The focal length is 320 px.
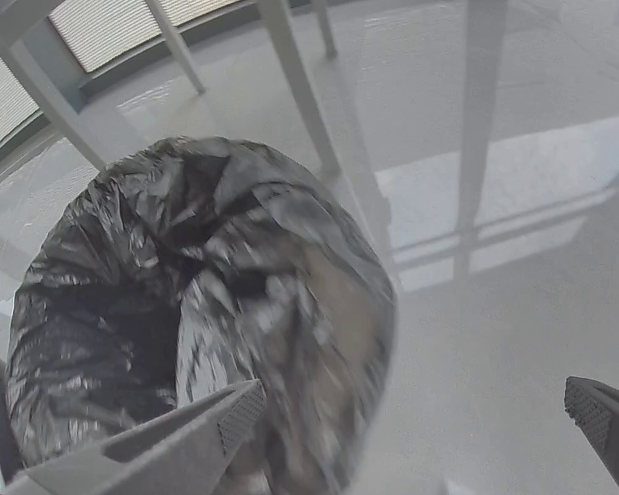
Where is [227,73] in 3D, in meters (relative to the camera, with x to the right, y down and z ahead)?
(-0.226, -0.424, 0.762)

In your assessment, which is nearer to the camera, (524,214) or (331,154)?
(524,214)

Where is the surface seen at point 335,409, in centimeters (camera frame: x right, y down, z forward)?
(0.7, 6.0, 11.5)

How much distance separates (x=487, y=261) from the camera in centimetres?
33.2

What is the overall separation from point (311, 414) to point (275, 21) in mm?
338

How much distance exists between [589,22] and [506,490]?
0.966m

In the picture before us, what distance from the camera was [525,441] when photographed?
23.7cm

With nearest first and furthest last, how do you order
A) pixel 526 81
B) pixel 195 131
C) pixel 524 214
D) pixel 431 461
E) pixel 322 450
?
pixel 322 450 → pixel 431 461 → pixel 524 214 → pixel 526 81 → pixel 195 131

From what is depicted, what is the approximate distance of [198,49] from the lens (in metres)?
0.921

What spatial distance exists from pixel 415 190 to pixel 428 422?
11.35 inches

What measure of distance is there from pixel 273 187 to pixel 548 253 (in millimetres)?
331

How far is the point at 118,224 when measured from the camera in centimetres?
21.1

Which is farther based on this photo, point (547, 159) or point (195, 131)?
point (195, 131)

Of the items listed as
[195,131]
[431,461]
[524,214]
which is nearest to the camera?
[431,461]

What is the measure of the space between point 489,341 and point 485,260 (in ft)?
0.316

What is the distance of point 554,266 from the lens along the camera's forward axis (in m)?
0.297

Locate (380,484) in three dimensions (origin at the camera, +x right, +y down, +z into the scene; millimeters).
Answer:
(55, 237, 276)

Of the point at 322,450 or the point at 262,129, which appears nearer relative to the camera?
the point at 322,450

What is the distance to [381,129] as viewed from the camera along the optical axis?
0.492 meters

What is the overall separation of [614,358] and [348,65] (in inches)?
26.98

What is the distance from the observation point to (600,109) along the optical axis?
1.180 feet

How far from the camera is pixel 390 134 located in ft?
1.575

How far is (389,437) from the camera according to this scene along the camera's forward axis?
294mm
